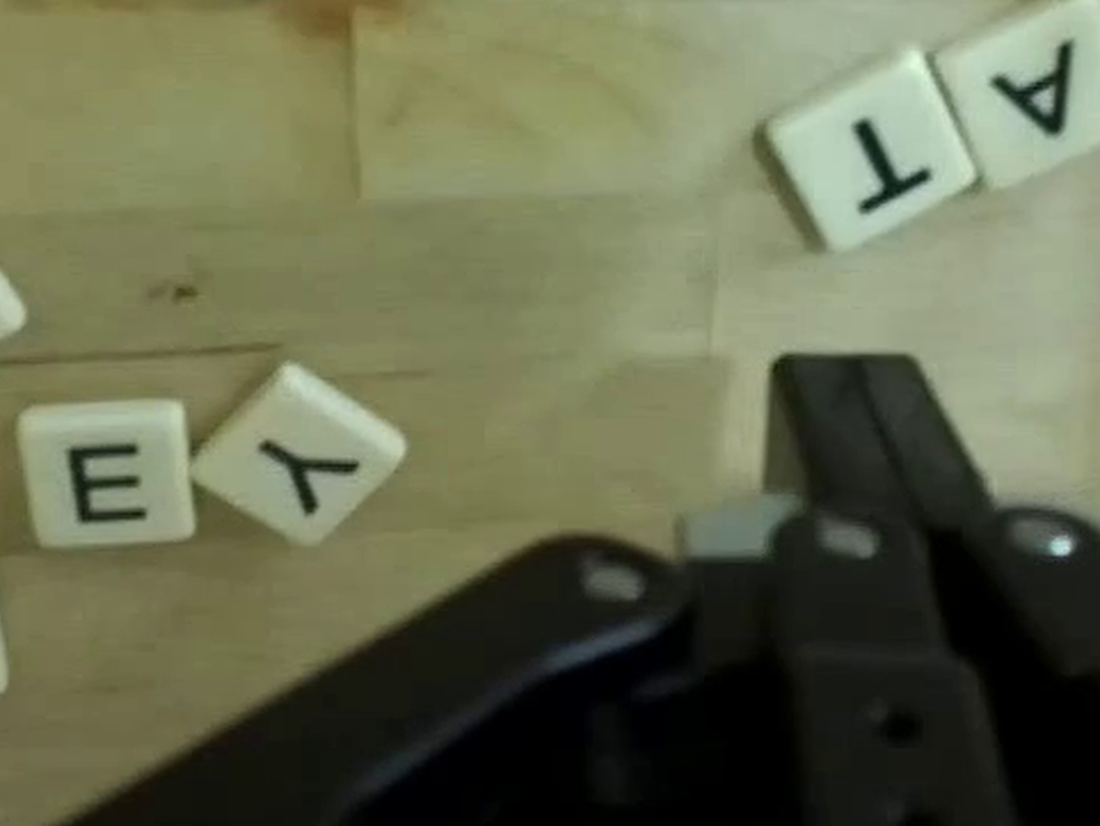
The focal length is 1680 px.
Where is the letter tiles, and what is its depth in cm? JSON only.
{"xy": [300, 451], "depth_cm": 19.8}
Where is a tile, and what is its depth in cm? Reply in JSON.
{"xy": [1037, 88], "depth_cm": 18.6}
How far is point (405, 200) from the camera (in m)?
0.187
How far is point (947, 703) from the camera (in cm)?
9.9
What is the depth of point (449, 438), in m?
0.204
